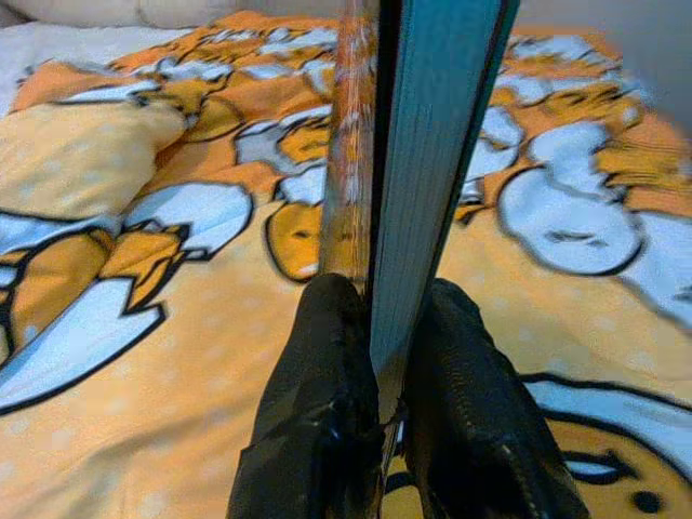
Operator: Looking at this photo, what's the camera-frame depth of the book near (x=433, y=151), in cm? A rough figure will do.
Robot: 6 cm
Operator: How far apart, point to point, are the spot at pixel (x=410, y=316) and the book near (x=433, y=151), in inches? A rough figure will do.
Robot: 1 in
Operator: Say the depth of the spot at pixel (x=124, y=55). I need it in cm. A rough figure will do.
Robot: 96 cm
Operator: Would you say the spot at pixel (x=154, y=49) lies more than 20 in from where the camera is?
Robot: Yes
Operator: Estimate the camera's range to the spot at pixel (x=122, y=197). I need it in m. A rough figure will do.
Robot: 0.35 m
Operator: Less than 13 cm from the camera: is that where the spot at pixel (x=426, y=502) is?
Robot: Yes
